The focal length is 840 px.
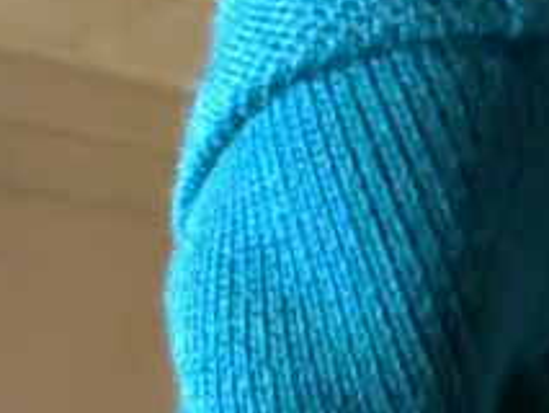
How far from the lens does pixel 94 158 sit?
40.9 cm

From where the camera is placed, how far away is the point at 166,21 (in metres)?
0.40

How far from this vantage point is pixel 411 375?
6.2 cm

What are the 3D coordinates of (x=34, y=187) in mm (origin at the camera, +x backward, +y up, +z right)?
(-397, 10, -108)

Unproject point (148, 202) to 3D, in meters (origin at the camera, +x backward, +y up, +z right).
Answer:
(-0.419, 0.003, -0.060)

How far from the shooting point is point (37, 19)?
0.38m

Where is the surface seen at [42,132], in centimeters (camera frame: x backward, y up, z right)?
(-40.0, 3.5, -10.7)

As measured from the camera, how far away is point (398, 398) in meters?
0.06

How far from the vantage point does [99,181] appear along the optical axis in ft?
1.34

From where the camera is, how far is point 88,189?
1.337 feet

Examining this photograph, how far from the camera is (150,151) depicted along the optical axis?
42.1 centimetres

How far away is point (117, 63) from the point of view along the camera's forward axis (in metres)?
0.41
